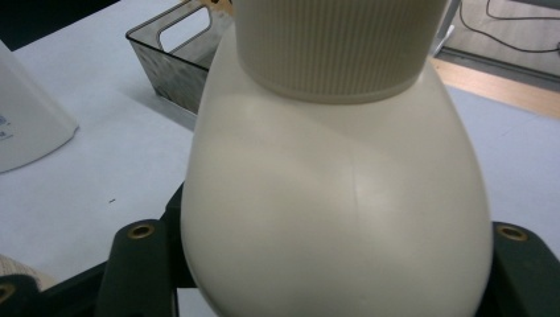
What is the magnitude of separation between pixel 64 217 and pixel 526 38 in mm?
2079

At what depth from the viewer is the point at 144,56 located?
0.294 meters

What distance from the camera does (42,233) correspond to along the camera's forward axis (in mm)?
244

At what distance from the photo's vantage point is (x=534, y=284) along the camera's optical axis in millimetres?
61

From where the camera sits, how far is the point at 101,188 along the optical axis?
26.9 centimetres

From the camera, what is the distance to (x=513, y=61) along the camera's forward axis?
1.405 meters

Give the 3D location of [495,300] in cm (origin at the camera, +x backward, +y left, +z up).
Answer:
(-6.5, -5.0, -3.3)

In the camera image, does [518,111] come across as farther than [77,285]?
Yes

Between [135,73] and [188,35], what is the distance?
0.108 m

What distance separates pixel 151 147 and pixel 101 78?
15.8cm

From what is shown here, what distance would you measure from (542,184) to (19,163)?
49.4 cm

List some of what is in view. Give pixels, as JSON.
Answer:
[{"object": "cream bottle", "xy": [330, 198]}]

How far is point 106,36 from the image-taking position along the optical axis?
443 millimetres

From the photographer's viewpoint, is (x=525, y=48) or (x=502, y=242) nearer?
(x=502, y=242)

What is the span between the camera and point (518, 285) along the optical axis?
0.061m

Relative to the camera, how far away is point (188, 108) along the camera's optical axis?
12.74 inches

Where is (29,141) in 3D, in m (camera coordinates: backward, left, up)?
(-0.278, 0.244, 0.016)

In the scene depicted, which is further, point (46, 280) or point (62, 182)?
point (62, 182)
